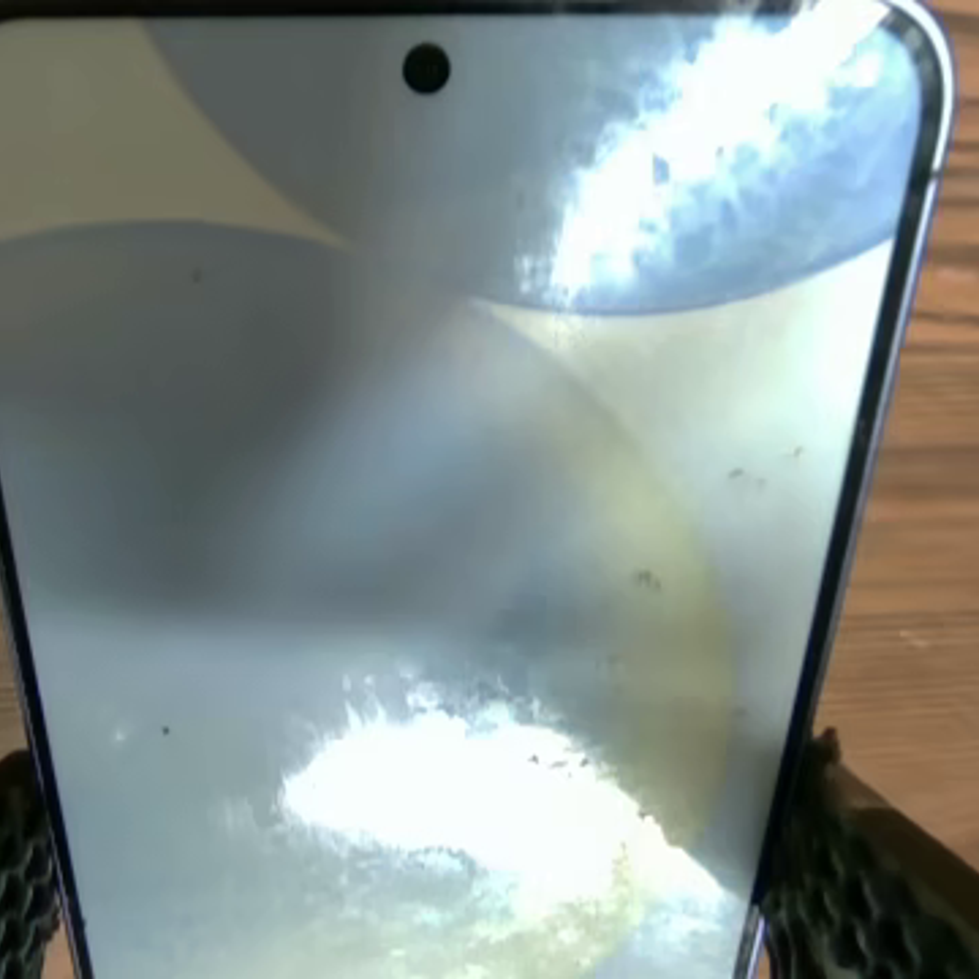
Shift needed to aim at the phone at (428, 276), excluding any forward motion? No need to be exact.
0.00 m to the right; 0.06 m up

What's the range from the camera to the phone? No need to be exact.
0.07 m

